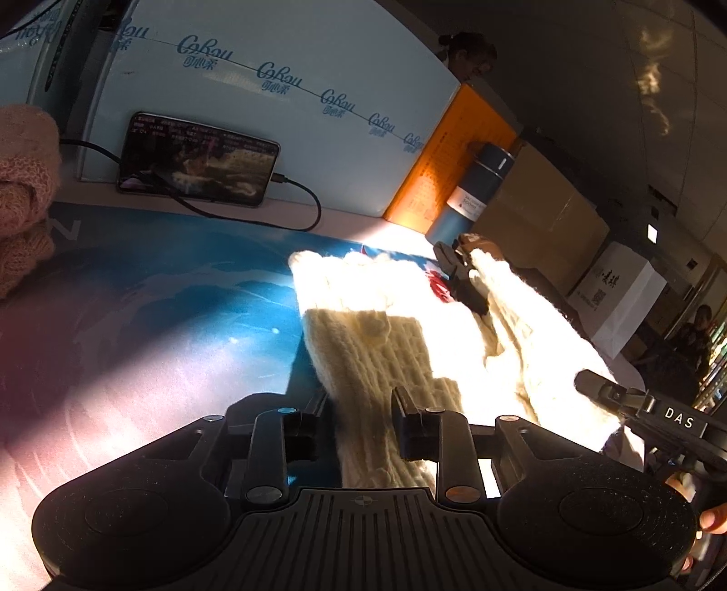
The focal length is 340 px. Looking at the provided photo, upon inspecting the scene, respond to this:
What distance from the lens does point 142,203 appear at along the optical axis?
228 mm

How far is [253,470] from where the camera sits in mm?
69

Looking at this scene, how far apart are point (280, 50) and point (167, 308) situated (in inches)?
10.25

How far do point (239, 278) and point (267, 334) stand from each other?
0.176 feet

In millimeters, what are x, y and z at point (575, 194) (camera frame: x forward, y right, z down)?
(629, 476, -271)

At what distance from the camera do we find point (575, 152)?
4.076 m

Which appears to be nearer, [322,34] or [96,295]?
[96,295]

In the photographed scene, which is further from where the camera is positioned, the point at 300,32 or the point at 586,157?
the point at 586,157

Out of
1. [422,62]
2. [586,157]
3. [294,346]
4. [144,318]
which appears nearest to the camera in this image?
[144,318]

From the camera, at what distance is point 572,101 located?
2774mm

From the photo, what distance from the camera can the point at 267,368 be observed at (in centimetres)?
16.8

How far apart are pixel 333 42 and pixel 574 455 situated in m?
0.384

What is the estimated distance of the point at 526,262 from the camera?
721 mm

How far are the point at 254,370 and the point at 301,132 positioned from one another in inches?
11.10

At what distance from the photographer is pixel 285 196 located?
37.3 centimetres

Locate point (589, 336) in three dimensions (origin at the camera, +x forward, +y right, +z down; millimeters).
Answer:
(720, 565, 58)

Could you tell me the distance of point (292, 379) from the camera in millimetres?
171
